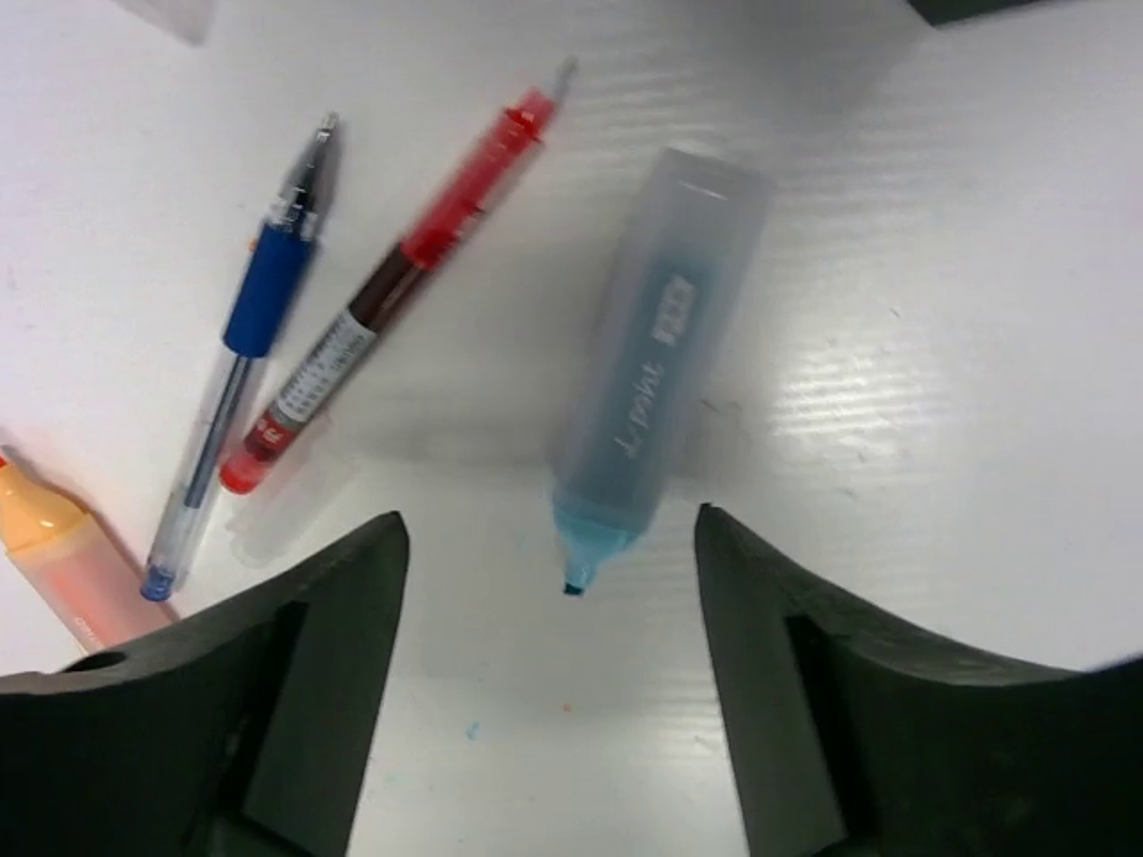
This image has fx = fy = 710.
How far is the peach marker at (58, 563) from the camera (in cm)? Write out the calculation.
Physical span: about 2.2 cm
Edge pixels: (33, 584), (99, 529)
Apparent span = sqrt((99 - 33)^2 + (584 - 529)^2) = 86 px
Depth = focal length * physical span / apparent span = 710 * 2.2 / 86 = 18.2 cm
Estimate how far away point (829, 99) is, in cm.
12.7
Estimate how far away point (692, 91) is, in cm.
12.9
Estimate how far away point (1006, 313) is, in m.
0.141
